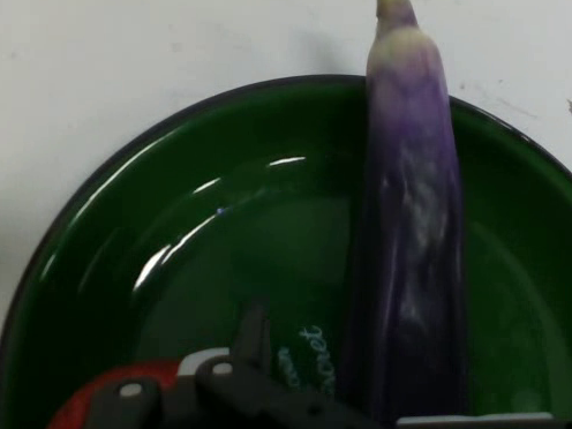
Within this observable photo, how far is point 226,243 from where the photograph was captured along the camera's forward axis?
259 mm

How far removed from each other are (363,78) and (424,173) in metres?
0.054

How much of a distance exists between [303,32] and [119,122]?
0.084 metres

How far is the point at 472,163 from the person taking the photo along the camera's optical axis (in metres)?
0.253

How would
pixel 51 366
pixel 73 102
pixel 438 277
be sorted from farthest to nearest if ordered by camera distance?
pixel 73 102 → pixel 51 366 → pixel 438 277

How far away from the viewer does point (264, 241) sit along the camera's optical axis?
0.260 meters

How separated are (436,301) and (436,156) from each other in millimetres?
45

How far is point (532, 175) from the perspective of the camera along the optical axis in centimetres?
24.5

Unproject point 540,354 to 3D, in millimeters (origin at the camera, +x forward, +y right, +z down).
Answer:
(245, 90, 50)

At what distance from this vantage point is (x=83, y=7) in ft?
0.966

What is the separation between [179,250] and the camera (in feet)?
0.849

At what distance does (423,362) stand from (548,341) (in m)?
0.072

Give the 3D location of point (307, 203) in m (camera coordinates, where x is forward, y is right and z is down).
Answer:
(0.264, 0.008, -0.004)

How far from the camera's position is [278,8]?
294mm

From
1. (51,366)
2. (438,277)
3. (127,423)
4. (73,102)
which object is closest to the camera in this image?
(127,423)

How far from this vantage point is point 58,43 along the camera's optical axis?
0.290 m

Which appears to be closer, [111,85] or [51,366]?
[51,366]

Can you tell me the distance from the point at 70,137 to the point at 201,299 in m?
0.084

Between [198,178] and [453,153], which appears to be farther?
[198,178]

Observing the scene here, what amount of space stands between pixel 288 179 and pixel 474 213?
7.1 centimetres

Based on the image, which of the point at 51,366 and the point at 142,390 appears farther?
the point at 51,366

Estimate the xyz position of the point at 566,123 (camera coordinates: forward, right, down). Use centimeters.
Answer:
(27.7, 11.2, -3.6)

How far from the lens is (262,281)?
0.255 metres
